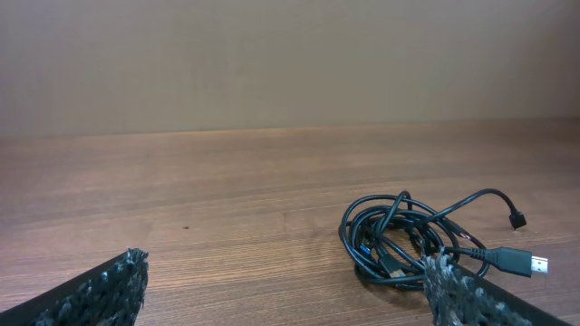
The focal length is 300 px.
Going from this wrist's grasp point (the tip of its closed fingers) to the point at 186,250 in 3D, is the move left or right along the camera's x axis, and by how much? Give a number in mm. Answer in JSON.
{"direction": "left", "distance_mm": 116}

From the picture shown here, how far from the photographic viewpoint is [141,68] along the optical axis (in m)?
0.536

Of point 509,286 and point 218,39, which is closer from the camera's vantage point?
point 509,286

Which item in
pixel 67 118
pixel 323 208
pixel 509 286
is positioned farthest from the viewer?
pixel 67 118

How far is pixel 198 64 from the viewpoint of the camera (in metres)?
0.549

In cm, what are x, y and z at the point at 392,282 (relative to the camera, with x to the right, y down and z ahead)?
(9.2, 10.7, 26.2)

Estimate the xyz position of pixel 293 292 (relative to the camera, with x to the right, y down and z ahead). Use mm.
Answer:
(2, 125, 286)

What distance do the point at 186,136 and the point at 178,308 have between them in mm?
383

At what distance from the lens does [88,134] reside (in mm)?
576

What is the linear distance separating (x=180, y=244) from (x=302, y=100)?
39.2 centimetres

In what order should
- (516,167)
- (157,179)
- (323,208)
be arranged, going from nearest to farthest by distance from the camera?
(323,208), (157,179), (516,167)

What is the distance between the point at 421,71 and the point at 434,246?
17.68 inches

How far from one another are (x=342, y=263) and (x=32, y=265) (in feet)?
1.062

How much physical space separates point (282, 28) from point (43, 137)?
50.2 centimetres

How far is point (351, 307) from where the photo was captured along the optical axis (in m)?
0.274

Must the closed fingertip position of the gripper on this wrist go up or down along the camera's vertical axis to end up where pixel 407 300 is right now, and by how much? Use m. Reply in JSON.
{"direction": "down", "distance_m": 0.098}

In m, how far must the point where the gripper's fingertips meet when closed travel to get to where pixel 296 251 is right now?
0.245

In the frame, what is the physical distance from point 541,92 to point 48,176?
104.4 cm

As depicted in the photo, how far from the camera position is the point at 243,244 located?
339mm

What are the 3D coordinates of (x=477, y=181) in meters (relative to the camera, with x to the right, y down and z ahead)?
(0.304, 0.029, 0.475)

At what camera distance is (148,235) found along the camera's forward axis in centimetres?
34.5

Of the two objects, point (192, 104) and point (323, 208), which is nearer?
point (323, 208)

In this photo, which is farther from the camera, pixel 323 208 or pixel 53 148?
pixel 53 148

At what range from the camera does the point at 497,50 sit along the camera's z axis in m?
0.640

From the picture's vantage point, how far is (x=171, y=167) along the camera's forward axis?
1.572 ft

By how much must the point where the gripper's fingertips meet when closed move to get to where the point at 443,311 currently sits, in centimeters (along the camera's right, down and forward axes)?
(4.6, 1.0, -0.9)

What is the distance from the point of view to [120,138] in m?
0.566
